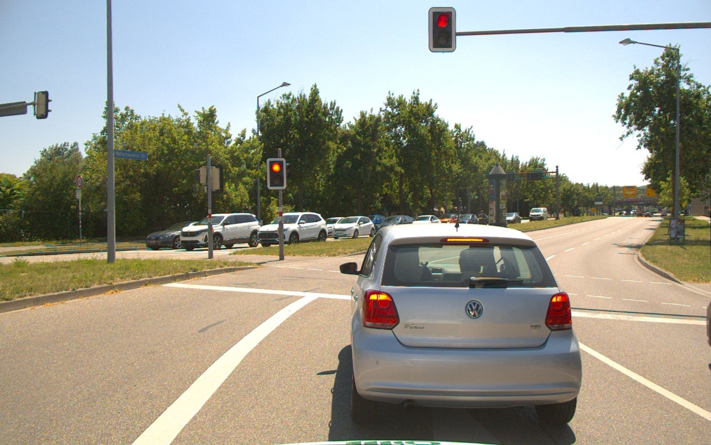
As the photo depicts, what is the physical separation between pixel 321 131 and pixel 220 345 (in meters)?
40.3

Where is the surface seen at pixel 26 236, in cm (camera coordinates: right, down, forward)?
(-1941, 99, 3467)

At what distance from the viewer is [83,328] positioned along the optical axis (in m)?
8.10

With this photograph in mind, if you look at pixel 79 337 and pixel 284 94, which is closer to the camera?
pixel 79 337

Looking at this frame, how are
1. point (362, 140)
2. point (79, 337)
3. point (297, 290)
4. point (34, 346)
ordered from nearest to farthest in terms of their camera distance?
point (34, 346) → point (79, 337) → point (297, 290) → point (362, 140)

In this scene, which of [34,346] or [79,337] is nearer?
[34,346]

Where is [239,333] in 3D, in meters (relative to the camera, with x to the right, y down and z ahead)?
(-1.56, 1.41, 7.68)

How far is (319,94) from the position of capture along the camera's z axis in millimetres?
45958

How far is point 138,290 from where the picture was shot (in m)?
12.2

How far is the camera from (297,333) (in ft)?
25.9

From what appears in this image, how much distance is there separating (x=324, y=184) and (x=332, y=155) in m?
10.1

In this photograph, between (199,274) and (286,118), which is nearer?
(199,274)

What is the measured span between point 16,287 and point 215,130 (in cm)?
2741

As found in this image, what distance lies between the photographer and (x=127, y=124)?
36.9 metres

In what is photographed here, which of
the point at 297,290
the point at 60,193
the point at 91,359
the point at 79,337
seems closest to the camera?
the point at 91,359

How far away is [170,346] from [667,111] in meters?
34.3

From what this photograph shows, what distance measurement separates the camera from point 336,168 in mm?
54577

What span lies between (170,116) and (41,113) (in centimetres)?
1924

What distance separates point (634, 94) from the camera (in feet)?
113

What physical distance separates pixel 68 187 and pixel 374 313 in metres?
36.7

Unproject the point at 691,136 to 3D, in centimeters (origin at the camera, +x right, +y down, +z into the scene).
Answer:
(1775, -420, 3214)

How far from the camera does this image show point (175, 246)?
97.9 ft

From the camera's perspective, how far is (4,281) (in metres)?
11.4
